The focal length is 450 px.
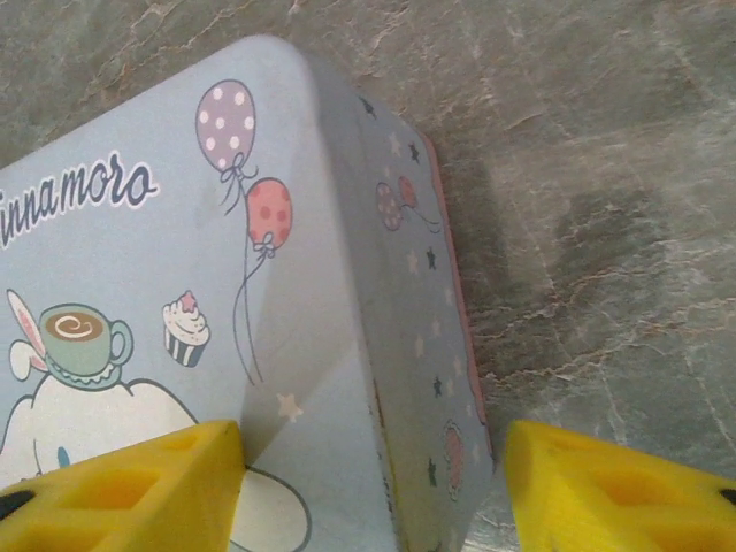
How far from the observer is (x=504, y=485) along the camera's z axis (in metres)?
0.14

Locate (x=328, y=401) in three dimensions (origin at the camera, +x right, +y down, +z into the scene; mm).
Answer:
(-8, 24, 84)

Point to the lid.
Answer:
(173, 265)

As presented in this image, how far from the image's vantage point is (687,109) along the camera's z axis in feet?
0.38

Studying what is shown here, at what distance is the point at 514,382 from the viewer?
0.14m

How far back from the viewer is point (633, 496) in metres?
0.07

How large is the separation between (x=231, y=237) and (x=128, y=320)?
0.04 metres

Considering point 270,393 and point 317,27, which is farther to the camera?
point 317,27

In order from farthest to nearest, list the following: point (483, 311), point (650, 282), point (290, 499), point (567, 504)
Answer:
point (483, 311)
point (650, 282)
point (290, 499)
point (567, 504)

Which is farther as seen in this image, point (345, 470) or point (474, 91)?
point (474, 91)

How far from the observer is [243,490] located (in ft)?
0.31

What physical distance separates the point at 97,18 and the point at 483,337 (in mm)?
229

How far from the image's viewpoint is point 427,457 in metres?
0.10

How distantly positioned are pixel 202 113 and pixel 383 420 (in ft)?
0.24

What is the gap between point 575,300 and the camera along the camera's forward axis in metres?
0.13

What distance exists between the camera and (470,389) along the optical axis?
0.439 feet

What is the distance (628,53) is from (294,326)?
0.373 ft

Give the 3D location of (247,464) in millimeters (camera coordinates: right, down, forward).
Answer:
(-26, 40, 93)
